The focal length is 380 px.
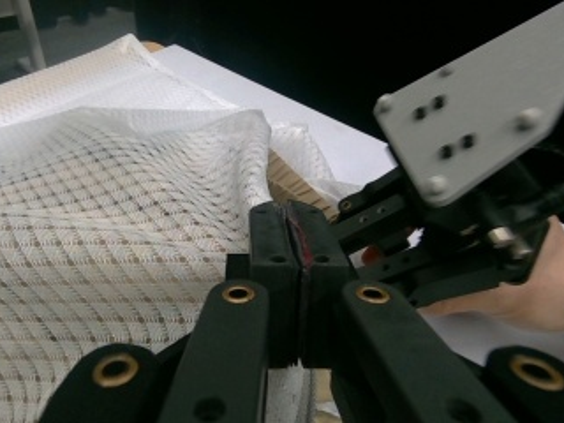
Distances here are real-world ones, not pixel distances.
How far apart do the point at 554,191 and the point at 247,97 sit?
12.94 inches

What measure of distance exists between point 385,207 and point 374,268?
3.3 centimetres

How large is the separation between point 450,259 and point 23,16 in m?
1.759

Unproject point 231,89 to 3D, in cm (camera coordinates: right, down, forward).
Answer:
(-5.8, -14.0, 43.5)

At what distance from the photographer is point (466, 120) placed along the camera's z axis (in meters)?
0.148

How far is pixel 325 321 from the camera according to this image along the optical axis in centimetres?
8.4

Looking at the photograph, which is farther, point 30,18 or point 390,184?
point 30,18

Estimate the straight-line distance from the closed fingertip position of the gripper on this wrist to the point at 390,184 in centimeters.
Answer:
11.6

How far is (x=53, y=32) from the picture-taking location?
5.790 ft

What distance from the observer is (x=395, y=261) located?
18.8 centimetres

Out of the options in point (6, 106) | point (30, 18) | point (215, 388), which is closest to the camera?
point (215, 388)

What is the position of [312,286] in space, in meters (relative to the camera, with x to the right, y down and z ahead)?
(0.006, 0.016, 0.084)

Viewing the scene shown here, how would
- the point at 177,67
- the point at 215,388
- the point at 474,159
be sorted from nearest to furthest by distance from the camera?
the point at 215,388
the point at 474,159
the point at 177,67

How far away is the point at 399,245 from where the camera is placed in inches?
8.37

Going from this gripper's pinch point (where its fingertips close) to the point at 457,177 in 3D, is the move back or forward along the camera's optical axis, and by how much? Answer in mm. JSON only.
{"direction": "forward", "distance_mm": 28}

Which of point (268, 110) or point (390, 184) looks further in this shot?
point (268, 110)

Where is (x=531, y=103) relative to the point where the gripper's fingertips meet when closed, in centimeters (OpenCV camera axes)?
(8.5, -4.4, 2.3)

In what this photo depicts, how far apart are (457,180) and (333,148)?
0.840 ft

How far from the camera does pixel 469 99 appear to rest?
150mm

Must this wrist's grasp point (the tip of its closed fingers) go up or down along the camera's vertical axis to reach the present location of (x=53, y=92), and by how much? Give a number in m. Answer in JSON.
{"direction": "up", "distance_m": 0.129}

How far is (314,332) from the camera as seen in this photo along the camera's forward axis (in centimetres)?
8.4

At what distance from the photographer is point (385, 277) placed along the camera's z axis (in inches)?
7.29

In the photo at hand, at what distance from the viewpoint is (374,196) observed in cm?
21.3

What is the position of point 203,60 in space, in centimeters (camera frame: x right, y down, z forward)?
(-9.8, -18.7, 46.8)

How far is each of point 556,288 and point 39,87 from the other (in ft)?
1.476

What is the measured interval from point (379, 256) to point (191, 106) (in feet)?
0.890

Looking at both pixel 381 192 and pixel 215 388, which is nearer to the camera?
pixel 215 388
